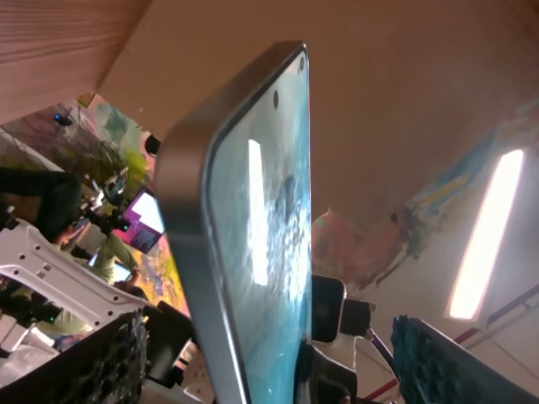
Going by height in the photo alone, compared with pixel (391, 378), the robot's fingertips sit higher.
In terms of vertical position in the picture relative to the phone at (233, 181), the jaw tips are further down.
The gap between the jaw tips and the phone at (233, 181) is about 6 centimetres.
